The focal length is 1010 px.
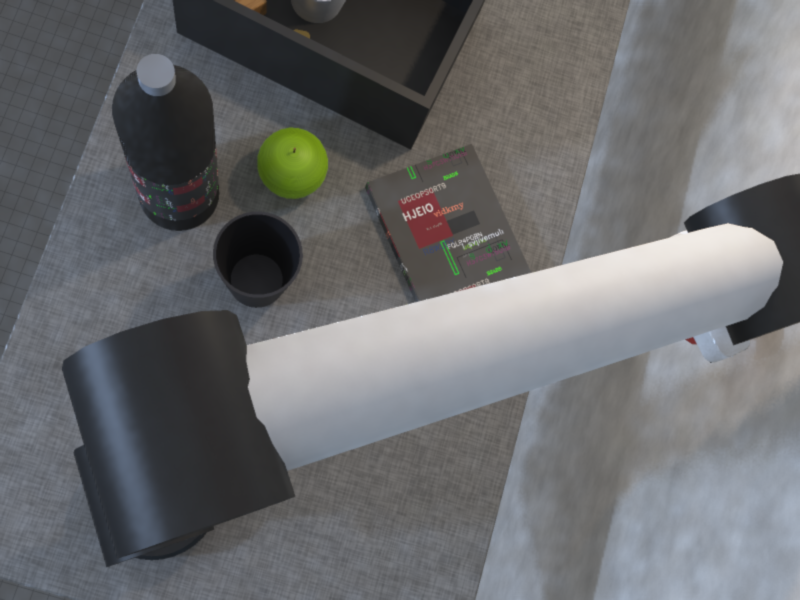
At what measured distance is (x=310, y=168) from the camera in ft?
3.550

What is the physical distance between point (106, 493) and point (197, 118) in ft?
1.486

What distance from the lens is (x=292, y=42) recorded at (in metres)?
1.056

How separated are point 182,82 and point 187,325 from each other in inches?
15.93

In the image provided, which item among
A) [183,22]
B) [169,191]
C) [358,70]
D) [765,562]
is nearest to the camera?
[765,562]

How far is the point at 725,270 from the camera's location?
28.01 inches

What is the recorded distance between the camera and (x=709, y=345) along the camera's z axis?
0.905m

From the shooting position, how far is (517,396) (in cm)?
112.9

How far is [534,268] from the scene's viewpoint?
1165mm

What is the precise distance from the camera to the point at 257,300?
102.6 cm

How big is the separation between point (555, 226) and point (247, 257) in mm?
357

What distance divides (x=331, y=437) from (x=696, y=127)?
959 millimetres

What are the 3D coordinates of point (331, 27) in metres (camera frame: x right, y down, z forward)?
(-0.080, -0.320, 1.189)

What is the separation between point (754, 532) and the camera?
85.8cm

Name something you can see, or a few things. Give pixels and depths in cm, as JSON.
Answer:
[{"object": "bottle", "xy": [168, 142], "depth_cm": 87.7}]

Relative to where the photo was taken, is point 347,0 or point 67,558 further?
point 347,0

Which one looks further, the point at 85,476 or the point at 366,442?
the point at 85,476

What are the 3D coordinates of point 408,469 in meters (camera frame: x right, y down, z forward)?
(0.009, 0.183, 1.093)
